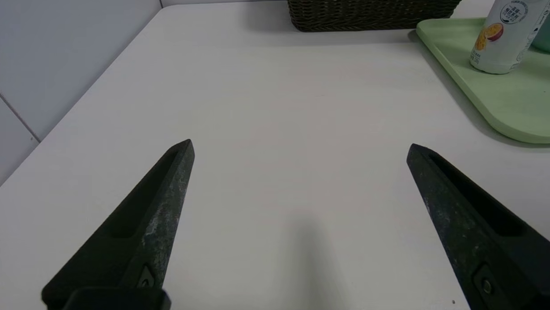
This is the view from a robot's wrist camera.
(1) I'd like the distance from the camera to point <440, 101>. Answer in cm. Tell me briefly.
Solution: The depth at point <440, 101> is 29.6 cm.
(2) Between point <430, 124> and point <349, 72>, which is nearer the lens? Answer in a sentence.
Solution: The nearer to the camera, of point <349, 72> and point <430, 124>, is point <430, 124>.
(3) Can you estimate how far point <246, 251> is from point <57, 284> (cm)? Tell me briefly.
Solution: The straight-line distance between point <57, 284> and point <246, 251> is 13.4 cm.
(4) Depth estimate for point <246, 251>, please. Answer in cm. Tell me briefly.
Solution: Along the camera's viewing axis, point <246, 251> is 18.8 cm out.
